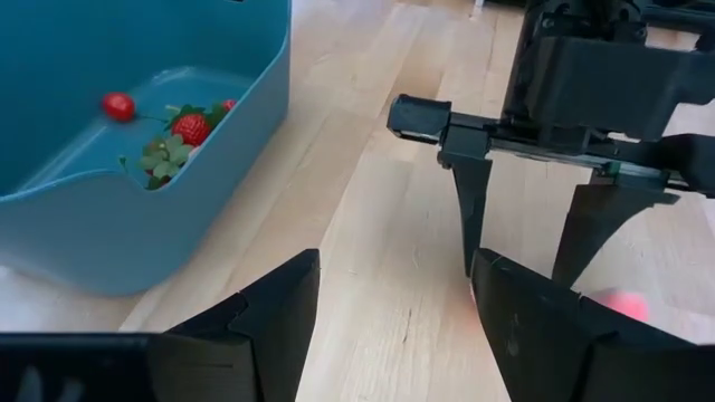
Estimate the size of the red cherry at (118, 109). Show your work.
Actual size ~ 2.5 cm
Endpoints: (118, 93), (118, 121)
Size in pixels = 121 - 93 = 28 px
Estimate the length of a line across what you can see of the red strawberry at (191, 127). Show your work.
Actual size ~ 2.6 cm
Endpoints: (183, 140), (201, 115)
Size in pixels = sqrt((201 - 183)**2 + (140 - 115)**2) = 31 px
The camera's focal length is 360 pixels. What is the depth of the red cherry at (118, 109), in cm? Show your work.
Depth = focal length * actual size / size in pixels = 360 * 2.5 / 28 = 32.1 cm
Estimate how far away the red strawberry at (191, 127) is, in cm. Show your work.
Depth = focal length * actual size / size in pixels = 360 * 2.6 / 31 = 30.2 cm
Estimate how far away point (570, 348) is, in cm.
6.1
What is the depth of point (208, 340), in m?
0.058
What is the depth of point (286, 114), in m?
0.342
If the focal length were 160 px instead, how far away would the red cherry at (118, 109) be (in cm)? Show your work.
Depth = focal length * actual size / size in pixels = 160 * 2.5 / 28 = 14.3 cm
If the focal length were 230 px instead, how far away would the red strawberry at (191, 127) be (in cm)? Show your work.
Depth = focal length * actual size / size in pixels = 230 * 2.6 / 31 = 19.3 cm
